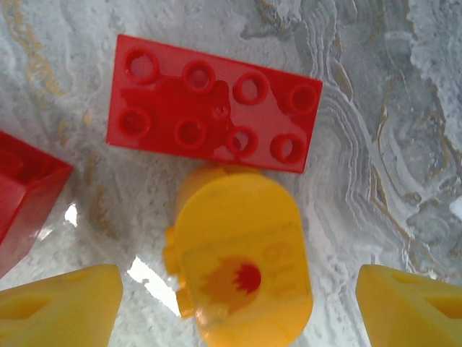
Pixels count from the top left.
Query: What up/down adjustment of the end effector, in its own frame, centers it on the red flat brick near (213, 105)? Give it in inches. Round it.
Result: 2in up
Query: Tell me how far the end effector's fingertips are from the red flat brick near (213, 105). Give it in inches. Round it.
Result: around 2in
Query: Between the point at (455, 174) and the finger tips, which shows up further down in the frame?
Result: the finger tips
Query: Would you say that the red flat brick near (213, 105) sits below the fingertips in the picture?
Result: no
